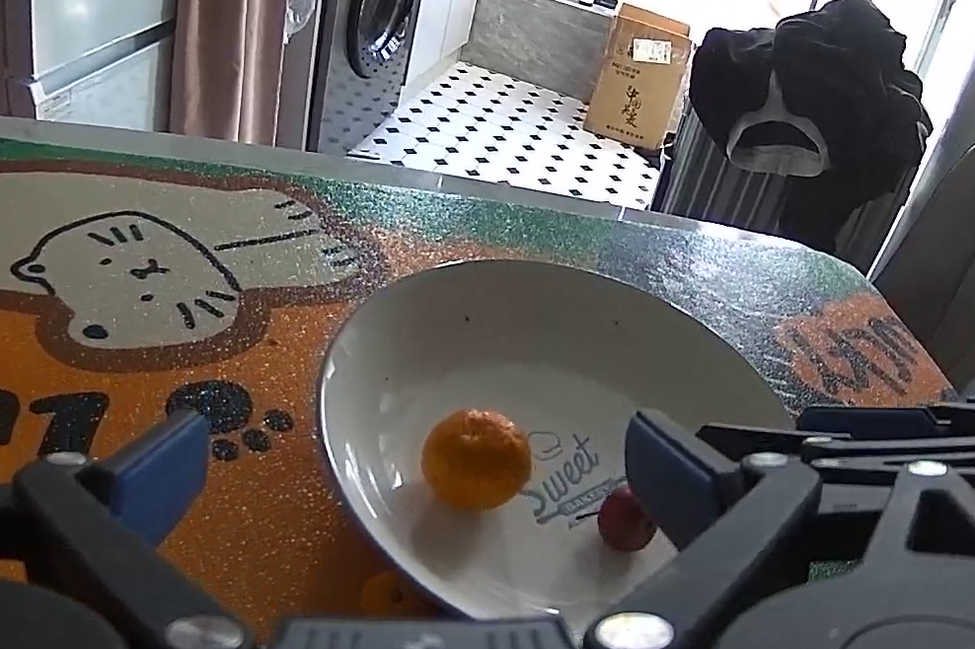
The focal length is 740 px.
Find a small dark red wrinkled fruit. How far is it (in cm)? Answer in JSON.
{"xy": [618, 534], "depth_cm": 25.4}
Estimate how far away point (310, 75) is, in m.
1.654
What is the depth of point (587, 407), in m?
0.324
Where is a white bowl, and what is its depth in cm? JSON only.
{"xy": [563, 351], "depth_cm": 34.2}
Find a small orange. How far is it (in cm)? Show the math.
Position in the image: (476, 453)
Edge pixels: (421, 460), (531, 460)
Apparent size = 531 - 421 = 110 px
Physical size ≈ 4.0 cm
Distance from the camera = focal length · physical size / apparent size = 740 · 4.0 / 110 = 26.9 cm
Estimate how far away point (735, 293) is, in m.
0.443
